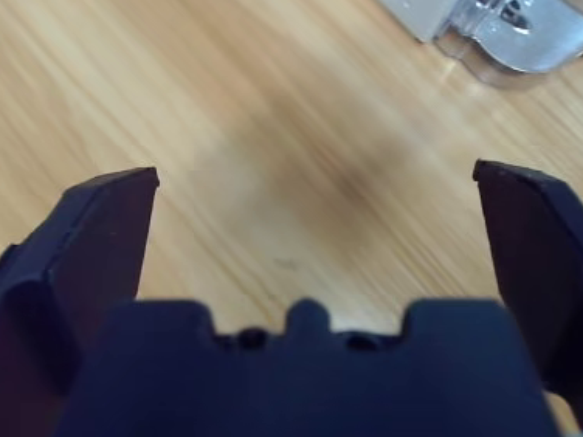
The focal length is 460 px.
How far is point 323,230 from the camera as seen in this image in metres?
0.263

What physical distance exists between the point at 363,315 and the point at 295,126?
115 mm

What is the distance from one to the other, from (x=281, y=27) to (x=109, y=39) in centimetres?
10.4

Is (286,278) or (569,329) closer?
(569,329)

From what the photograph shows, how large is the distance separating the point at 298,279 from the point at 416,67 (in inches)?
5.77

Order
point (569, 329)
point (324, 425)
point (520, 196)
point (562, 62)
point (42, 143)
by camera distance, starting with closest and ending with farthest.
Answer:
point (324, 425)
point (569, 329)
point (520, 196)
point (562, 62)
point (42, 143)

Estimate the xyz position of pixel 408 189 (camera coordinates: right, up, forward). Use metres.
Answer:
(0.068, 0.017, 0.266)

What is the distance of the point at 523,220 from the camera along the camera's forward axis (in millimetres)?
101

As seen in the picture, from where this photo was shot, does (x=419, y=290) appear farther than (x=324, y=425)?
Yes

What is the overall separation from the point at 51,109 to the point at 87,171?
0.044m

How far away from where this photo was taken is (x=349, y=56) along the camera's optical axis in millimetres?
275

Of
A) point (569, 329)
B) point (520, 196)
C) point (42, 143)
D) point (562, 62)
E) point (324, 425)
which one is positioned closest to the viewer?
point (324, 425)

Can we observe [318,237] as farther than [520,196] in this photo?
Yes

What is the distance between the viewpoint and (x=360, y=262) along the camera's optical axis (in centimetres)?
26.0

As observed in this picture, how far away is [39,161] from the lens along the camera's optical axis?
0.266m

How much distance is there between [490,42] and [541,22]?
35 mm

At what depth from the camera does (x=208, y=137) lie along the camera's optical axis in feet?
0.881

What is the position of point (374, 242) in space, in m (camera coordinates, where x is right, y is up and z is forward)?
(0.047, -0.014, 0.262)

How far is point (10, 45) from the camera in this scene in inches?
10.83

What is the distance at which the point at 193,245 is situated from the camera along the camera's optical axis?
26.1 cm

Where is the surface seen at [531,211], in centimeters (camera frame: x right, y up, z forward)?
(5.2, 0.2, 9.8)

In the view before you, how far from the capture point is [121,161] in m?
0.267

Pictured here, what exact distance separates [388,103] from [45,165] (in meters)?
0.202
